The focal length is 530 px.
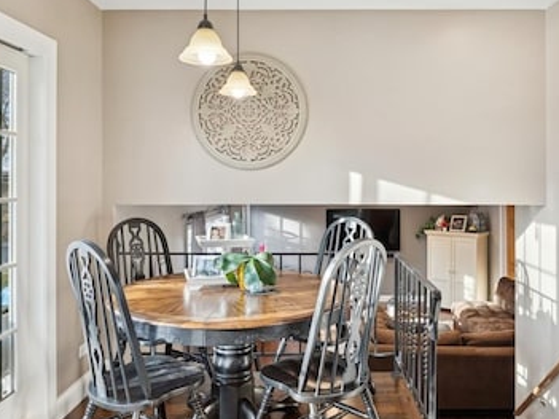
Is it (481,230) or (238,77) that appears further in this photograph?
(481,230)

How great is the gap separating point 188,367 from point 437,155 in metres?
2.13

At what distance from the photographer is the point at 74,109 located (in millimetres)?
3182

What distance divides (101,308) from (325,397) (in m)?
0.92

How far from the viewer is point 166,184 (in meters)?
3.63

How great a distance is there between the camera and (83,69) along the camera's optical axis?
3.31 m

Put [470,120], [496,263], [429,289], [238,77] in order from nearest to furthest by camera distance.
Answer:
1. [429,289]
2. [238,77]
3. [470,120]
4. [496,263]

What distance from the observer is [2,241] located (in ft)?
8.69

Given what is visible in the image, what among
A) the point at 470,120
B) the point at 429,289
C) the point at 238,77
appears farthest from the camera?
the point at 470,120

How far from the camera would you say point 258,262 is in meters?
2.67

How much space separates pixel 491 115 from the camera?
348 centimetres

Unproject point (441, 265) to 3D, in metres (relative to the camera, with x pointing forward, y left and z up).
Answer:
(8.17, -2.51, -0.85)

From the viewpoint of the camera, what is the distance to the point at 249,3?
3.35 m

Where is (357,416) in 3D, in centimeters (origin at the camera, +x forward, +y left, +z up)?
(268, -39, -102)

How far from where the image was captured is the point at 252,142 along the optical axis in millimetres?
3579

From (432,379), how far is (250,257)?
1035 mm

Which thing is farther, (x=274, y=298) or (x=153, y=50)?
(x=153, y=50)

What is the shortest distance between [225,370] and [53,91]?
170 cm

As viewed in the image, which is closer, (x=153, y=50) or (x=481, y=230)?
(x=153, y=50)

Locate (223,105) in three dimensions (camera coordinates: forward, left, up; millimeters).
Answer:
(3572, 367, 696)

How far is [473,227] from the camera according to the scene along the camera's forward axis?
7.92 m

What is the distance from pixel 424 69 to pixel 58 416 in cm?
299

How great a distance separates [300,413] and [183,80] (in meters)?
2.20
